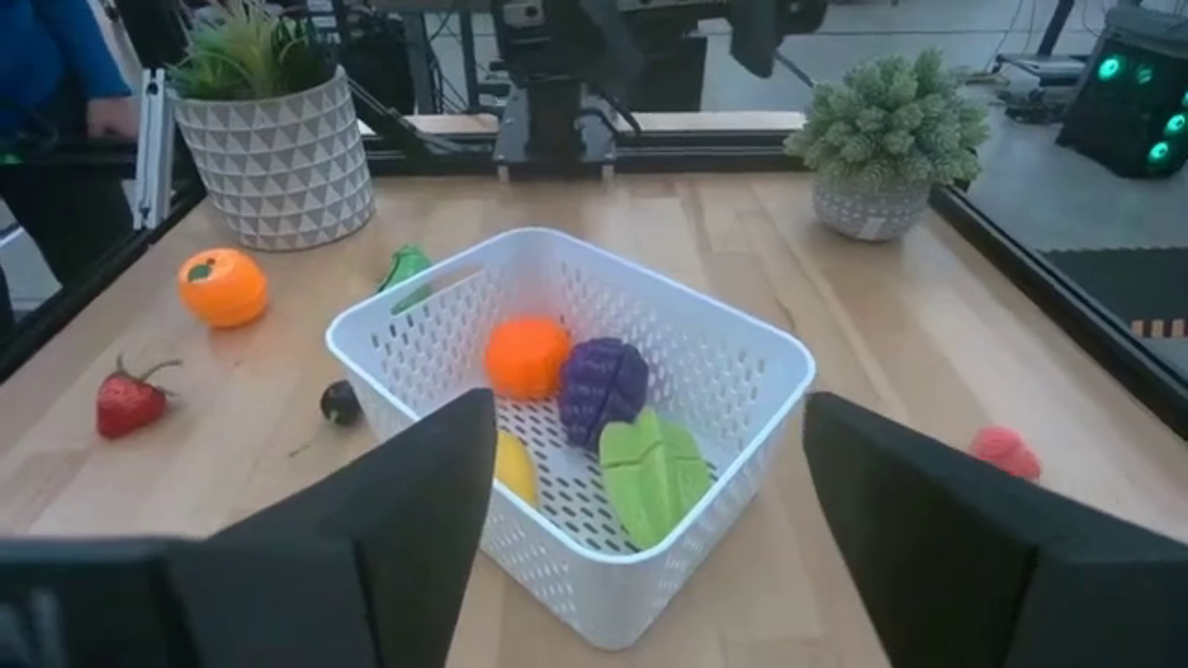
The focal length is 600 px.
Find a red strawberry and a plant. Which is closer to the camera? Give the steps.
Red strawberry: pixel (130, 401), depth ≈ 33.7 cm
Plant: pixel (893, 132), depth ≈ 45.1 cm
Comparison: 33.7 < 45.1
Closer to the camera: red strawberry
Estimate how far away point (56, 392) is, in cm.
37.5
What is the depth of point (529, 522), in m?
0.212
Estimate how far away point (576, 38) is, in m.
0.307
